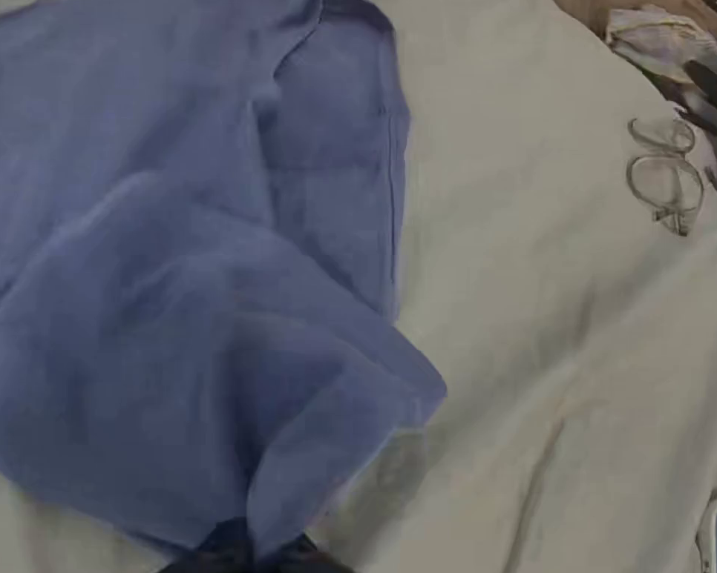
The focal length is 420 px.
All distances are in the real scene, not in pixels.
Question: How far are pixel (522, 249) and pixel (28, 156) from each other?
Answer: Around 27.8 centimeters.

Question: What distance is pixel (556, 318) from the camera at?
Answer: Around 18.1 centimeters.

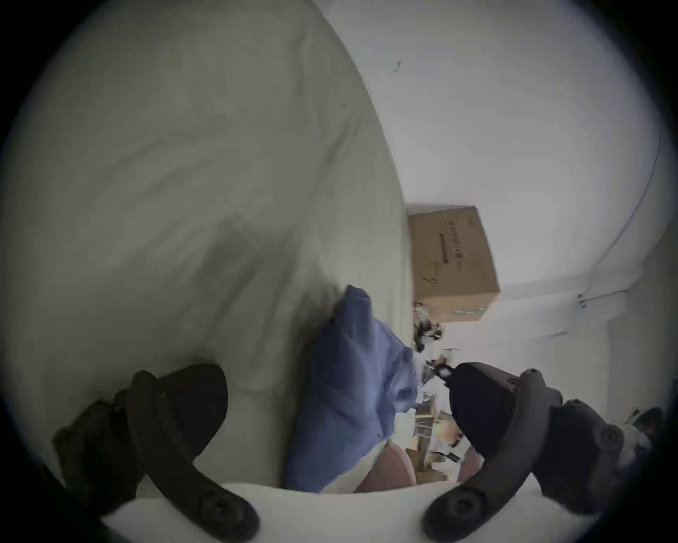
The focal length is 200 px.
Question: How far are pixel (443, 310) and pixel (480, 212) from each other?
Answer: Around 71.4 centimeters.

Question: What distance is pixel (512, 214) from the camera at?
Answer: Around 102.8 centimeters.

